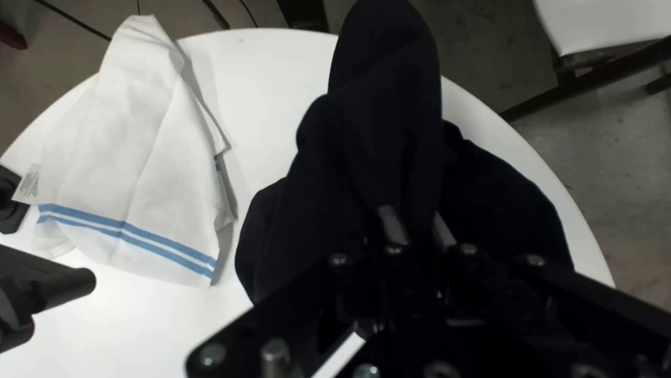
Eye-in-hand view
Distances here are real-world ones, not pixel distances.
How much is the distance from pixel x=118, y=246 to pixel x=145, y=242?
3.3 cm.
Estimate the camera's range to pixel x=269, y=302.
10.1 cm.
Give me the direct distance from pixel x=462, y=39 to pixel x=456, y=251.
129.9 cm.
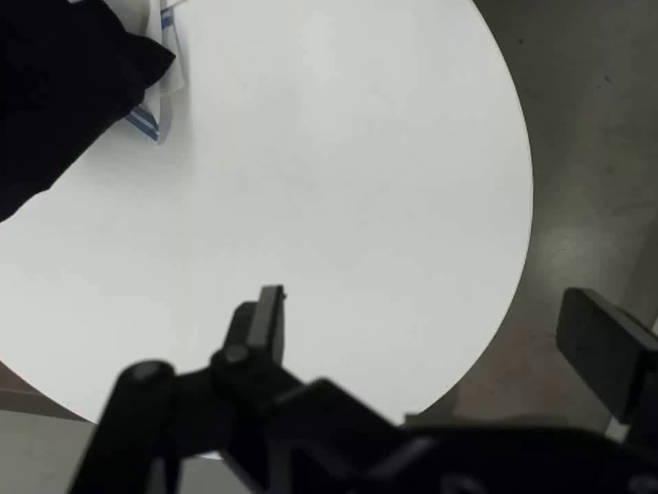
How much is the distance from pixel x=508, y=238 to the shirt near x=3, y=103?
55.5 cm.
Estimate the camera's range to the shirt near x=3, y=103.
41.2 cm.
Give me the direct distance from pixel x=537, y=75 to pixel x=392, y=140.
85.6 cm.
